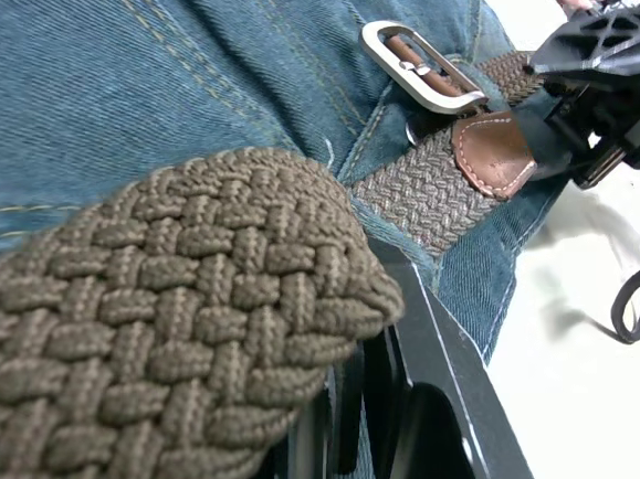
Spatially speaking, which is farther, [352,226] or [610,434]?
[610,434]

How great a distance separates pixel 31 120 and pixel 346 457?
8.2 centimetres

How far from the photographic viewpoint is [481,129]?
160 mm

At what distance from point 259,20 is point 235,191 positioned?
0.296ft

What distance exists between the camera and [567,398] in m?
0.172

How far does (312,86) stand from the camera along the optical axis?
0.134 m

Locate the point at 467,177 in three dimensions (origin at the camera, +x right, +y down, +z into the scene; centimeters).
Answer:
(4.9, -2.1, 14.6)

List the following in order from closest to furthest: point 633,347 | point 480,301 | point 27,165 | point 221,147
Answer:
point 27,165 < point 221,147 < point 480,301 < point 633,347

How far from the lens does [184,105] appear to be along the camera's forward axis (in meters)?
0.104

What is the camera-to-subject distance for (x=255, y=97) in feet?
0.394

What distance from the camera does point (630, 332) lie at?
0.734 ft

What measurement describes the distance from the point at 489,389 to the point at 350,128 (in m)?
0.096

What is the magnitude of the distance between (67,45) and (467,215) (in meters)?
0.118

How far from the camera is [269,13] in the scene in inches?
5.38

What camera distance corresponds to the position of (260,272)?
57 mm

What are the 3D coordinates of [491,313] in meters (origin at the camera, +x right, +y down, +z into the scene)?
(0.060, 0.026, 0.153)

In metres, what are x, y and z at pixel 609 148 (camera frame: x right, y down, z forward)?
(0.129, -0.041, 0.194)

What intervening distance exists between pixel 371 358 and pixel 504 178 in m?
0.113

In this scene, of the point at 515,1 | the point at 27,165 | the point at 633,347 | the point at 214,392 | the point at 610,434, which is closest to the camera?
the point at 214,392

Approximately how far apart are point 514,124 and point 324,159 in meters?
0.094

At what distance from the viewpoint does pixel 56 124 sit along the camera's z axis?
0.083 m

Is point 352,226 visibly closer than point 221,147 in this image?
Yes

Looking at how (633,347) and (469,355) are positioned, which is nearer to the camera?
(469,355)
